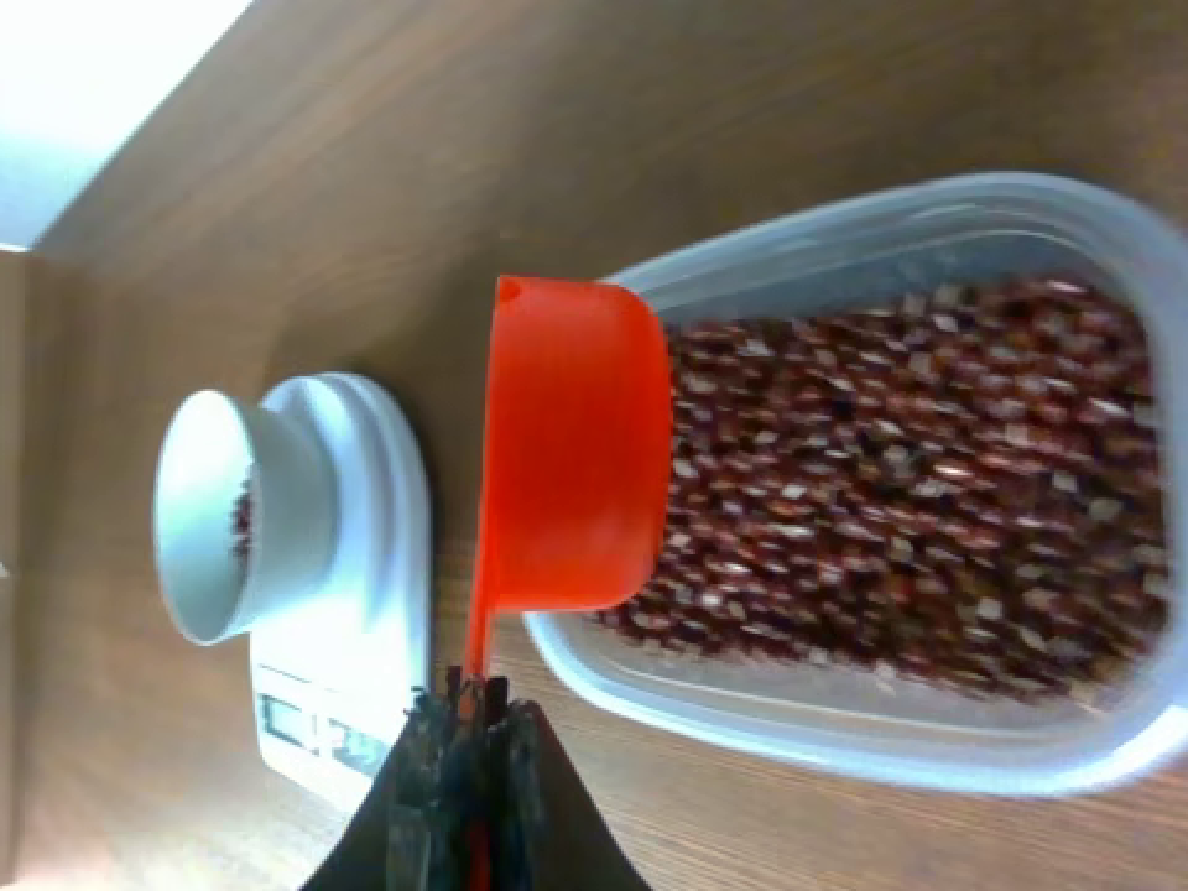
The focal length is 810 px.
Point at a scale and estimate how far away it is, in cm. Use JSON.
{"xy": [342, 652], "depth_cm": 39.8}
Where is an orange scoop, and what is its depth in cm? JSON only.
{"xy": [568, 481], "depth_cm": 10.4}
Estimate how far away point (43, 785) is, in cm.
89.9
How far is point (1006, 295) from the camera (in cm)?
17.5
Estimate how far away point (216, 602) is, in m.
0.407
